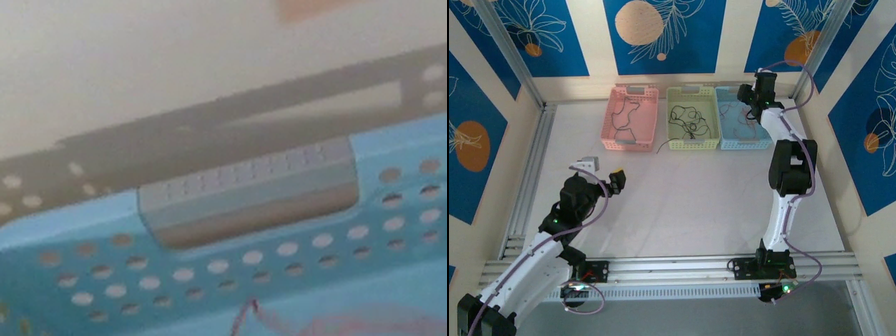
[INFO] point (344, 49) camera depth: 25.1 cm
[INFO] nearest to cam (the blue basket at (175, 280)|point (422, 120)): Point (422, 120)
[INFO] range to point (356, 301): 27.6 cm
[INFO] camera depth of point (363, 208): 24.7 cm
